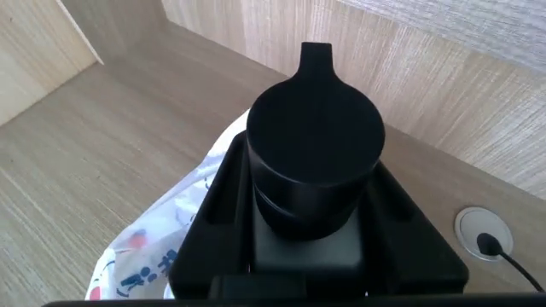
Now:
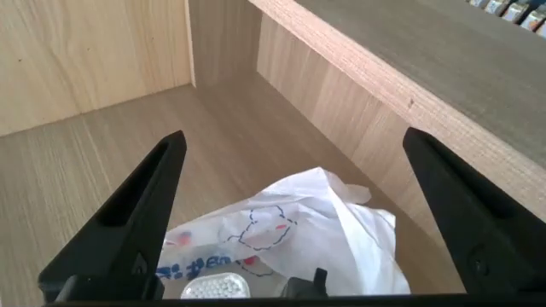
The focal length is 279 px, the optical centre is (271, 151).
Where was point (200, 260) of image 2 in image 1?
[171, 252]
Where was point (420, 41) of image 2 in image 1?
out of view
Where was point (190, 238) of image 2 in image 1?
[146, 235]
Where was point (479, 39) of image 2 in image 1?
out of view
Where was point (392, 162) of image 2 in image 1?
[344, 68]
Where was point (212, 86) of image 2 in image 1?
[122, 55]
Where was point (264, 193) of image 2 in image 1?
[209, 155]
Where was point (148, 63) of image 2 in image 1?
[24, 53]
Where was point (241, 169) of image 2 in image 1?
[186, 136]
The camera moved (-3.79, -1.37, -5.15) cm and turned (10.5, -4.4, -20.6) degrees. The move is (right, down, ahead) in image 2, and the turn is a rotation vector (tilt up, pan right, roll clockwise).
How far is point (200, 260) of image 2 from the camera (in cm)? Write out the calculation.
In image 1: (171, 252)
Lens distortion: small
Corrected for the turn = (171, 252) rotated by (-10.5, 4.4, 20.6) degrees = (148, 268)
Shift in x = 148 − 200 = -52 px
Pixels from centre = 148 − 271 = -123 px
Depth = (focal length × move right − pixels from centre × move ahead) / shift = (279 × (-3.79) − (-123) × (-5.15)) / (-52) = (-1057.41 − 633.45) / (-52) = -1690.86 / (-52) = 32.5 cm
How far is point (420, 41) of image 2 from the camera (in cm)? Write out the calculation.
In image 1: out of view, so can't triangulate
Estimated depth ≈ 20.6 cm
